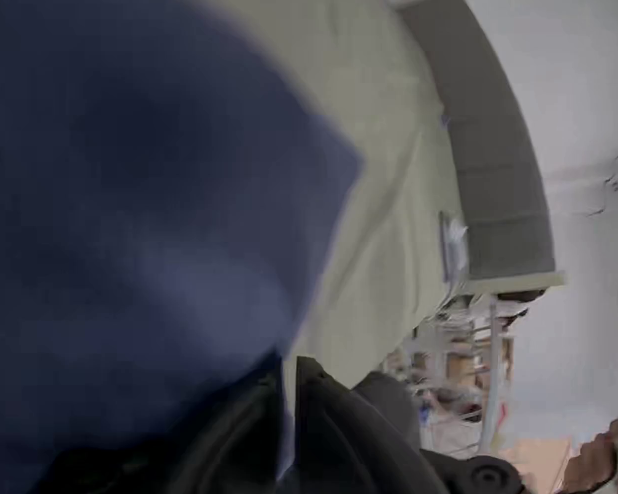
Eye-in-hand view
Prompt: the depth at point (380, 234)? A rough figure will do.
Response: It's roughly 27 centimeters from the lens.

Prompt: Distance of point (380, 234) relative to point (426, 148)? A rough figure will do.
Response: About 34 centimeters apart.

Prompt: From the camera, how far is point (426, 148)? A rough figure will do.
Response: Maybe 51 centimeters.

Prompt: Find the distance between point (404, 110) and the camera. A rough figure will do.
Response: 41 centimeters from the camera.

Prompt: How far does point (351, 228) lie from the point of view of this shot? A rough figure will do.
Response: 22 centimeters, roughly.

